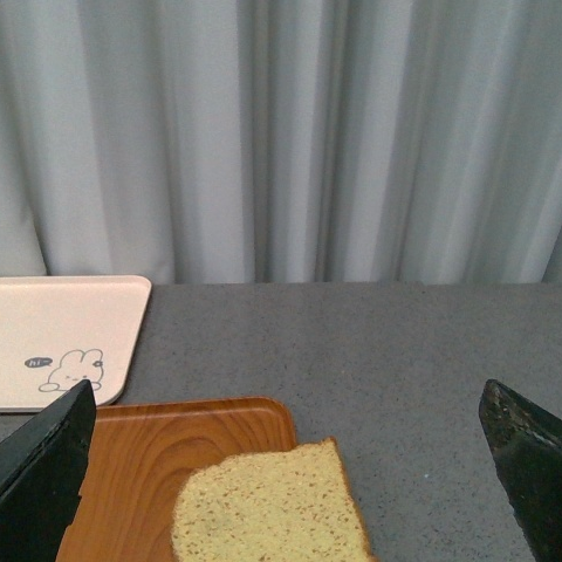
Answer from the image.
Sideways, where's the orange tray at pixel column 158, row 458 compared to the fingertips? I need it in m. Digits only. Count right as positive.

-0.08

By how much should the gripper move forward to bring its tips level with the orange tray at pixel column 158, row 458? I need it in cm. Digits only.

21

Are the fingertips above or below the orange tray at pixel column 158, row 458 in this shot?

above

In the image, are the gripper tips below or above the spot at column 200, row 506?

above

